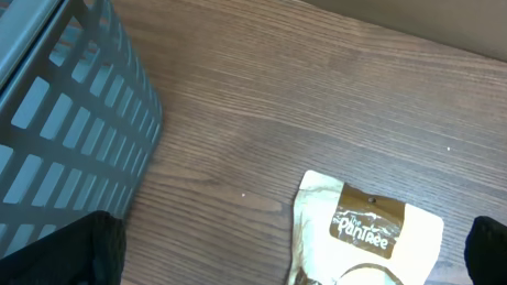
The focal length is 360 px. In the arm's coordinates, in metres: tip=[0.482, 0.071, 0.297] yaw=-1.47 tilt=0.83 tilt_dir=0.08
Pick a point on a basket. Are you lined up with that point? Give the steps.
Basket: pixel (50, 105)
Spot straight below the gripper: (280, 244)
Offset right in the image ≈ -0.125 m
Offset up in the image ≈ 0.064 m
Image right, in the arm's axes = (cos(yaw), sin(yaw)) = (cos(-1.47), sin(-1.47)) = (0.101, -0.995)
Image up, in the arm's axes = (-sin(yaw), cos(yaw)) = (0.995, 0.101)
Move = offset right × image right + offset up × image up = -0.125 × (0.101, -0.995) + 0.064 × (0.995, 0.101) = (0.051, 0.131) m
New position = tip + move = (0.482, 0.071) + (0.051, 0.131) = (0.533, 0.202) m
Length of the move = √(0.051² + 0.131²) = 0.141 m
Lined up (within 0.02 m)? 0.141 ≥ 0.02, so no
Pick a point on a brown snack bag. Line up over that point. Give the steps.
Brown snack bag: pixel (367, 238)
Spot straight below the gripper: (280, 244)
Offset right in the image ≈ 0.086 m
Offset up in the image ≈ 0.006 m
Image right, in the arm's axes = (cos(yaw), sin(yaw)) = (cos(-1.47), sin(-1.47)) = (0.101, -0.995)
Image up, in the arm's axes = (-sin(yaw), cos(yaw)) = (0.995, 0.101)
Move = offset right × image right + offset up × image up = 0.086 × (0.101, -0.995) + 0.006 × (0.995, 0.101) = (0.015, -0.085) m
New position = tip + move = (0.482, 0.071) + (0.015, -0.085) = (0.497, -0.014) m
Length of the move = √(0.015² + (-0.085)²) = 0.086 m
Lined up already (within 0.02 m)? 0.086 ≥ 0.02, so no
